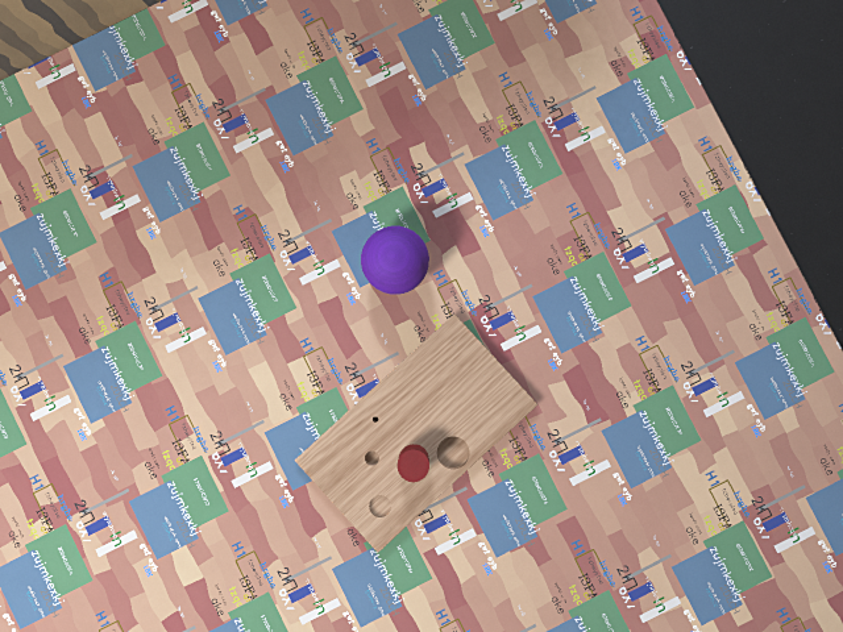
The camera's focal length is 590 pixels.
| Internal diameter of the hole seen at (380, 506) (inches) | 1 |
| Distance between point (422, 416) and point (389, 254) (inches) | 7 |
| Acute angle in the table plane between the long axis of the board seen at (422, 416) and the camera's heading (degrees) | 49 |
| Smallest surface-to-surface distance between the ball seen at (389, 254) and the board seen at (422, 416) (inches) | 2 |
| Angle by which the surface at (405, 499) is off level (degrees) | 0 |
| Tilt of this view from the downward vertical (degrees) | 2 |
